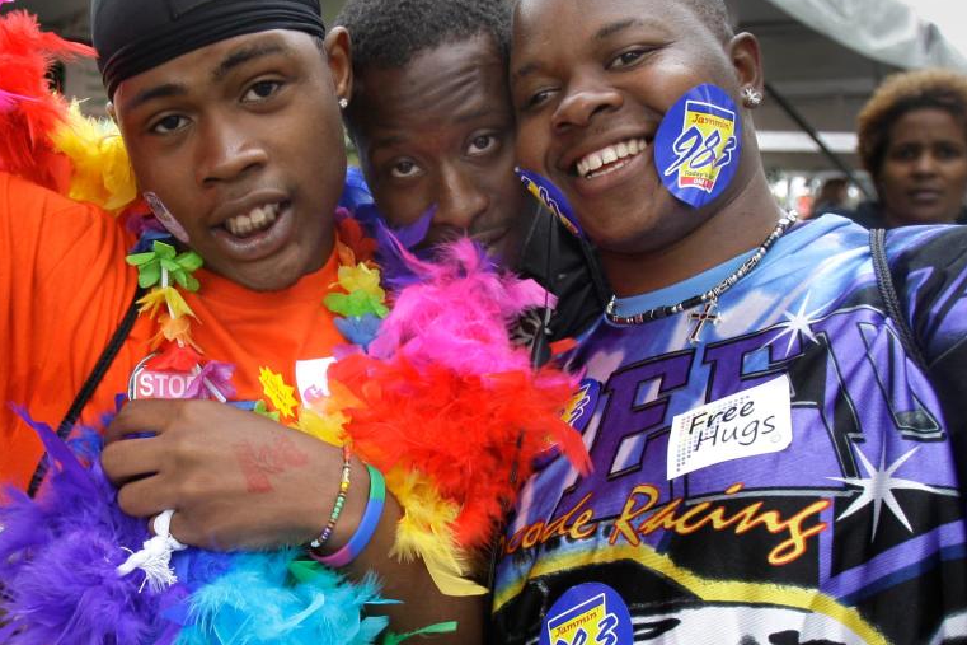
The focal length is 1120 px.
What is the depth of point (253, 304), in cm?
98.2
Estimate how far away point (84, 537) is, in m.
0.895
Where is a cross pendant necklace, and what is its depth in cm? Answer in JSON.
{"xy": [702, 299], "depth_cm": 93.4}
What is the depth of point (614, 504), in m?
0.889
